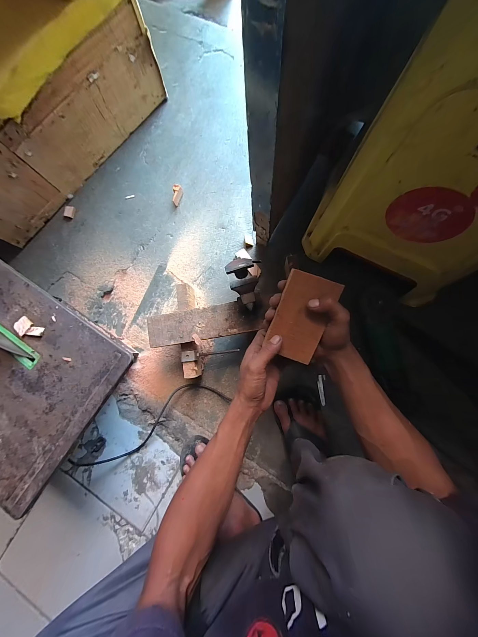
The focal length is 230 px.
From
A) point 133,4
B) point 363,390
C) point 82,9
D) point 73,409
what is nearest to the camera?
point 363,390

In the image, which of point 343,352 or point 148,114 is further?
point 148,114

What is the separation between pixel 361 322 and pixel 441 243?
0.763ft

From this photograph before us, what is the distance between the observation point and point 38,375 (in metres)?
0.429

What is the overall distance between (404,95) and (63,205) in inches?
36.72

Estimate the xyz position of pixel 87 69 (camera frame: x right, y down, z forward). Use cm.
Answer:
(-39.3, -64.6, 59.0)

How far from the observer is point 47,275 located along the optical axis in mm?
728

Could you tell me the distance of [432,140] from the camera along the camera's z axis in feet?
0.953

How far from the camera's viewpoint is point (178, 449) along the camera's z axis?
61.3 centimetres

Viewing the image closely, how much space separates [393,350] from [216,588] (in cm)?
56.3

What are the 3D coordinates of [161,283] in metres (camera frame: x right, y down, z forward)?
(-0.235, -0.105, 0.691)

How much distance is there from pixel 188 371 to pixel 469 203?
601 mm

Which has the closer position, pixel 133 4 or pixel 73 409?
pixel 73 409

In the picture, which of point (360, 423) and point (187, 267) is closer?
point (360, 423)

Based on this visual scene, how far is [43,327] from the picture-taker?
446 mm

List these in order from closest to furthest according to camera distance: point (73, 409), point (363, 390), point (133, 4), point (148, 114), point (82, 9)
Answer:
1. point (363, 390)
2. point (73, 409)
3. point (82, 9)
4. point (133, 4)
5. point (148, 114)

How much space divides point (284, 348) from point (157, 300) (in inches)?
18.18

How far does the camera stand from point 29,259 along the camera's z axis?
2.470 feet

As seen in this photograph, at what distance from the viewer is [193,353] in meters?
0.575

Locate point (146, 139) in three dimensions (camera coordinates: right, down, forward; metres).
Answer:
(-0.311, -0.605, 0.770)

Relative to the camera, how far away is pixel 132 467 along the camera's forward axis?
0.609 meters

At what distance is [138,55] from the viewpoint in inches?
25.76

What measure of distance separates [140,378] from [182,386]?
12.6cm
